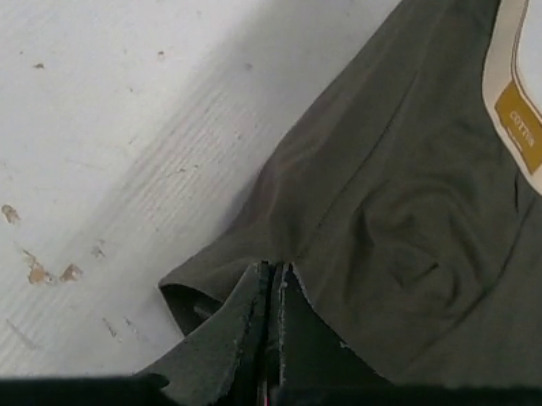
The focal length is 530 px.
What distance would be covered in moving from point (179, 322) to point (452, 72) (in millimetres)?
191

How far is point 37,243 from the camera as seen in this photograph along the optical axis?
0.248 metres

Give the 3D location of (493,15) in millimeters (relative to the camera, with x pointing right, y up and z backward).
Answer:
(120, 101, -274)

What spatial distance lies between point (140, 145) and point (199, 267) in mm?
69

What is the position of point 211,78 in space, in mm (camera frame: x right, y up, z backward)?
(-30, 65, -276)

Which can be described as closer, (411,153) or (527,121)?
(411,153)

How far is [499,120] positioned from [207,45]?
17.5 cm

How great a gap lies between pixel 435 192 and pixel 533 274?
82 millimetres

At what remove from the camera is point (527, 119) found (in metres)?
0.315

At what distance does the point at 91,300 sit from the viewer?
251 mm

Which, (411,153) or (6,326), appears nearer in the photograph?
(6,326)

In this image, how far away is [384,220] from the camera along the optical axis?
0.908 ft

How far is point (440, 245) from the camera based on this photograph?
28.6cm

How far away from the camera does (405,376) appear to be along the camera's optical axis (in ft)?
0.914

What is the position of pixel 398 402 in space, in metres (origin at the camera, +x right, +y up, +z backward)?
(0.008, -0.012, -0.033)

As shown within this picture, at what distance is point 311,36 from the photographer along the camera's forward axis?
292 mm

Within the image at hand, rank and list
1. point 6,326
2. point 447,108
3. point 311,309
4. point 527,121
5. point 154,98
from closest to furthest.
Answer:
point 311,309, point 6,326, point 154,98, point 447,108, point 527,121

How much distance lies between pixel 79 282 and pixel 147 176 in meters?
0.058

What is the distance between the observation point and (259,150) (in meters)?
0.277

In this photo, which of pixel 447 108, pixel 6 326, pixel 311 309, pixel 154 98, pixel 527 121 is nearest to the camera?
pixel 311 309

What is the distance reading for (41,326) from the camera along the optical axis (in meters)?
0.245

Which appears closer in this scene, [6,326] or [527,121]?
[6,326]

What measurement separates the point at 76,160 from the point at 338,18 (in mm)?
160
